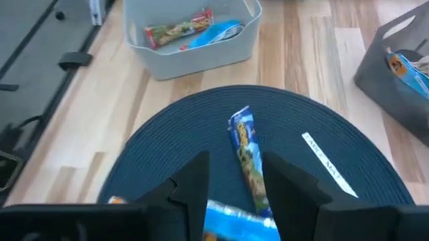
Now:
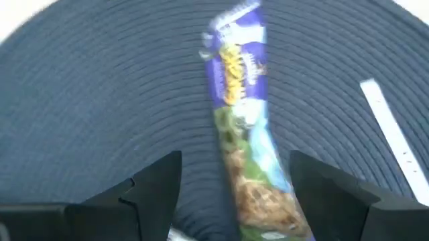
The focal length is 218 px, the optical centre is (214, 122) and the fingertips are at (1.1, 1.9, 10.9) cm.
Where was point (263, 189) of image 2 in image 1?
[260, 180]
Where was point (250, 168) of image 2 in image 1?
[253, 171]
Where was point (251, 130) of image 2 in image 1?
[253, 154]
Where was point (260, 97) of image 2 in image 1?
[254, 141]
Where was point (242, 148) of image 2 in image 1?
[249, 162]
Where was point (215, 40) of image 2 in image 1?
[233, 121]
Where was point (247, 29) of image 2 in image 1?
[246, 116]
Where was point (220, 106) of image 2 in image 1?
[238, 147]
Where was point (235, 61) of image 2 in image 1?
[242, 128]
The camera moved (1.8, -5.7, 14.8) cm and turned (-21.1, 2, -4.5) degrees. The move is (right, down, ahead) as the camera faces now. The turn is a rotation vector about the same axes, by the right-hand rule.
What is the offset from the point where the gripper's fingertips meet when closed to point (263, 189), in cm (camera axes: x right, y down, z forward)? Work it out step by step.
In image 1: (260, 180)
Lens distortion: small
Corrected for the turn = (260, 180) rotated by (21.1, -2, 4.5) degrees = (249, 101)
Shift in y = 101 - 189 = -88 px
Pixels from centre = 101 - 122 = -21 px
Depth = (focal length * move down - pixels from centre * move ahead) / shift = (218 * (-5.7) - (-21) * 14.8) / (-88) = (-1242.6 - (-310.8)) / (-88) = -931.8 / (-88) = 10.6 cm
Right of the camera = (x - centre x) * depth / focal length = (263 - 214) * 10.6 / 218 = 2.4 cm
Down from the camera = (y - centre y) * depth / focal length = (189 - 122) * 10.6 / 218 = 3.3 cm
Offset = (right, down, depth) - fingertips = (2.4, 3.3, 10.6) - (1.1, 1.9, 10.9) = (1.3, 1.4, -0.3) cm
Between the fingers? maybe
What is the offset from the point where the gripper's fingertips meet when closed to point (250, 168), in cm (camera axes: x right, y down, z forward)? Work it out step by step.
In image 1: (253, 171)
Lens distortion: small
Corrected for the turn = (253, 171) rotated by (21.1, -2, 4.5) degrees = (244, 92)
Shift in y = 92 - 168 = -76 px
Pixels from centre = 92 - 122 = -30 px
Depth = (focal length * move down - pixels from centre * move ahead) / shift = (218 * (-5.7) - (-30) * 14.8) / (-76) = (-1242.6 - (-444)) / (-76) = -798.6 / (-76) = 10.5 cm
Right of the camera = (x - centre x) * depth / focal length = (250 - 214) * 10.5 / 218 = 1.7 cm
Down from the camera = (y - centre y) * depth / focal length = (168 - 122) * 10.5 / 218 = 2.2 cm
Offset = (right, down, depth) - fingertips = (1.7, 2.2, 10.5) - (1.1, 1.9, 10.9) = (0.6, 0.3, -0.4) cm
Between the fingers? yes
